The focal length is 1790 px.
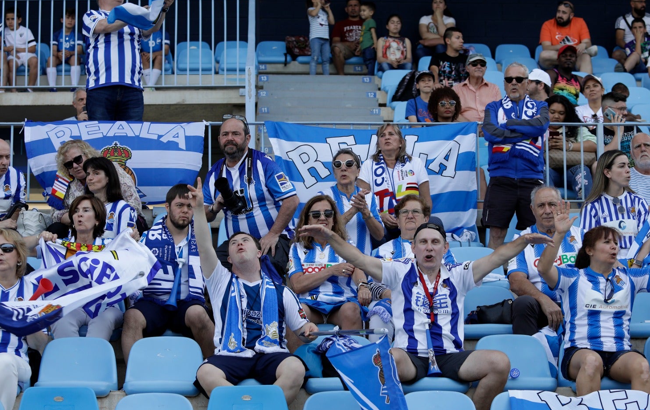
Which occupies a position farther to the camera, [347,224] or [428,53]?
[428,53]

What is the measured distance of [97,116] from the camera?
1503 cm

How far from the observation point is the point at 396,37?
22.2m

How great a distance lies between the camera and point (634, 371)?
31.5 feet

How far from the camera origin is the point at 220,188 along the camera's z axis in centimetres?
1228

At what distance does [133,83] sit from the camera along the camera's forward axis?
15041 millimetres

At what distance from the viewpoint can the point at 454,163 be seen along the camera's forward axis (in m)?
15.1

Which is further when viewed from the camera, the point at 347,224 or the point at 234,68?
the point at 234,68

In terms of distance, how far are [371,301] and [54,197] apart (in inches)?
137

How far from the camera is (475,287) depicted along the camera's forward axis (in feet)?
38.3

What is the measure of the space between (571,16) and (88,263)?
1347cm

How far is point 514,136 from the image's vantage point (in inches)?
555

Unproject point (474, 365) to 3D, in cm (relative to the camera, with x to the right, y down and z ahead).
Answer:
(80, 86, 954)

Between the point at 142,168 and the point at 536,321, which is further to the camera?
the point at 142,168

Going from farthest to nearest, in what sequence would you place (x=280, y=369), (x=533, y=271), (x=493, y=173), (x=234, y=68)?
(x=234, y=68) → (x=493, y=173) → (x=533, y=271) → (x=280, y=369)

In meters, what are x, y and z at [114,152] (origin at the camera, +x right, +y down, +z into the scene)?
(-1.72, -0.43, 14.55)

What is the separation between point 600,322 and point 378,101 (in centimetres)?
1102

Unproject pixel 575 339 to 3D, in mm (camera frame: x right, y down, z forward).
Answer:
(1434, 768, 10194)

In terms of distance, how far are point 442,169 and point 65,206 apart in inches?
137

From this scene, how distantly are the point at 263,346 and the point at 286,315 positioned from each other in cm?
32

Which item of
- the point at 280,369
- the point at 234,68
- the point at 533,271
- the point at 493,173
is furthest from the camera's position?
the point at 234,68

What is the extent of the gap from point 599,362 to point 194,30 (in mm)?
15928

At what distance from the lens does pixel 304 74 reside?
74.6 ft
